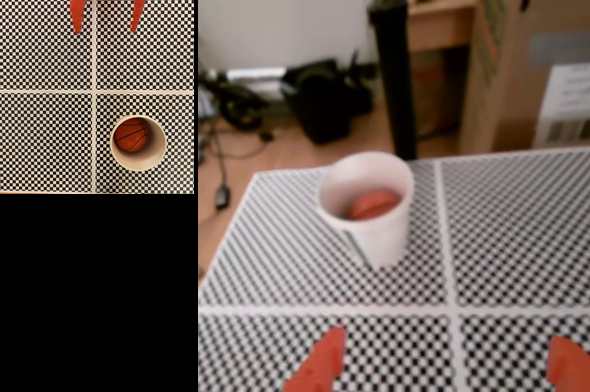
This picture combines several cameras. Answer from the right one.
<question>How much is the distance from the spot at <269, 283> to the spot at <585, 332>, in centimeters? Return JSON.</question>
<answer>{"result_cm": 29.4}</answer>
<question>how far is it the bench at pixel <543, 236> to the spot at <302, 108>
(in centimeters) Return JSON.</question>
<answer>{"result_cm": 105.3}</answer>
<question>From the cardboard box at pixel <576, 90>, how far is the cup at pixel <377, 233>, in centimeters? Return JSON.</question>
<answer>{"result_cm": 40.7}</answer>
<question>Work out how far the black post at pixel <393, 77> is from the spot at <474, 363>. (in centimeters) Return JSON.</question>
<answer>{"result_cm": 29.0}</answer>
